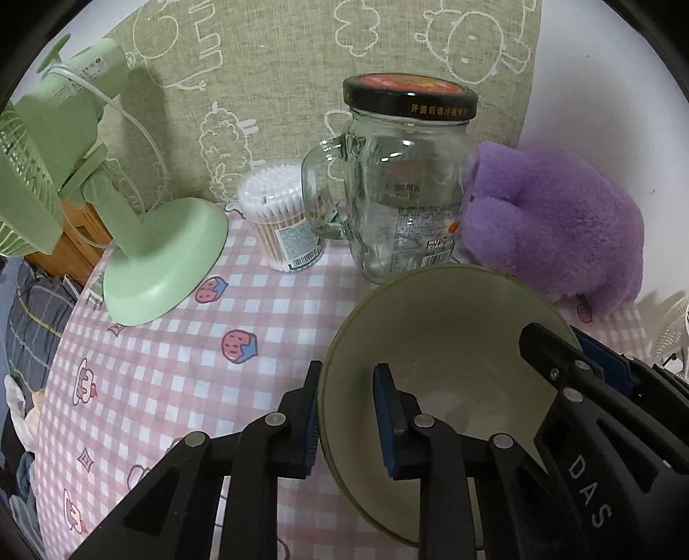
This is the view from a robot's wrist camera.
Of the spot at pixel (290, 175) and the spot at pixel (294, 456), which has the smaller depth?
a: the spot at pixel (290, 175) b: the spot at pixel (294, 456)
b
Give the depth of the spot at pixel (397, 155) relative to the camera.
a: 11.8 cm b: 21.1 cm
a
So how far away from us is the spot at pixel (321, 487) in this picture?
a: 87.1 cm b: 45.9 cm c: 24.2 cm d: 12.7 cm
d
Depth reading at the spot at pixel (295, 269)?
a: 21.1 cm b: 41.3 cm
a
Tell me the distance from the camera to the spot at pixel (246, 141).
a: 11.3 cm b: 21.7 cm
b
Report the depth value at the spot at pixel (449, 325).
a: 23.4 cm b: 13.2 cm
b
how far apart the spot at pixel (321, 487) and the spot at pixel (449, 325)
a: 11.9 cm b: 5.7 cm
a
